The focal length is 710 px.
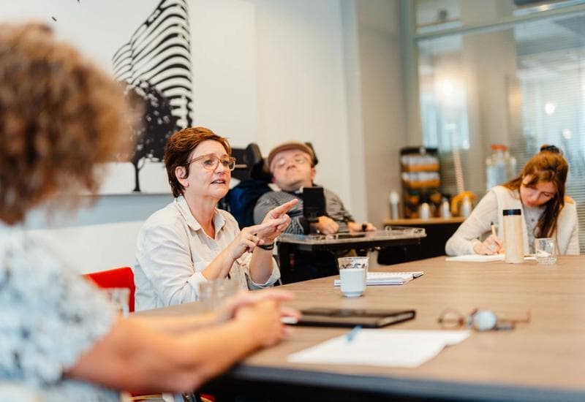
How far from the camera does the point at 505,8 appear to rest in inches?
255

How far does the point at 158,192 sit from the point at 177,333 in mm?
2821

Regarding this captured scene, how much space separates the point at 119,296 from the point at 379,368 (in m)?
0.57

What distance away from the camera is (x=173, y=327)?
1.43m

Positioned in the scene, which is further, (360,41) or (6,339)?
(360,41)

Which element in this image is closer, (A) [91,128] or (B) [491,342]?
(A) [91,128]

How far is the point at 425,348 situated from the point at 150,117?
312 cm

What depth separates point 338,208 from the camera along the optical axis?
4.75 metres

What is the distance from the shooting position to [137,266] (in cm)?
272

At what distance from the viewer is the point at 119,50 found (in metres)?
3.95

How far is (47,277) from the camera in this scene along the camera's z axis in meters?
1.06

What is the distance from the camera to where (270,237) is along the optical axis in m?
2.74

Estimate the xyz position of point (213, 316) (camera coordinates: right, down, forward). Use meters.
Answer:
(-0.17, 0.24, 1.47)

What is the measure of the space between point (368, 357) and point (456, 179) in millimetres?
5717

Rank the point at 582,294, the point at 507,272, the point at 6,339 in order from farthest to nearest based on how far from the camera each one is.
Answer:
the point at 507,272, the point at 582,294, the point at 6,339

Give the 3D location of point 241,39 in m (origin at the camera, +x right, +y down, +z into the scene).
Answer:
(-0.36, -1.14, 4.98)

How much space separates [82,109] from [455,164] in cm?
597

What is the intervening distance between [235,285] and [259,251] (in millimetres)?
1131

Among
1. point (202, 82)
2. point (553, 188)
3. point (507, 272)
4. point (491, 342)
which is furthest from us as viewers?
point (202, 82)

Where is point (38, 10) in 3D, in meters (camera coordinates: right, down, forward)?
(-1.27, -0.95, 3.54)

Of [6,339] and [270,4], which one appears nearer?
[6,339]

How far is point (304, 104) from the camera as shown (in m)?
5.78

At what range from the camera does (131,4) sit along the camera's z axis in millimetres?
4078
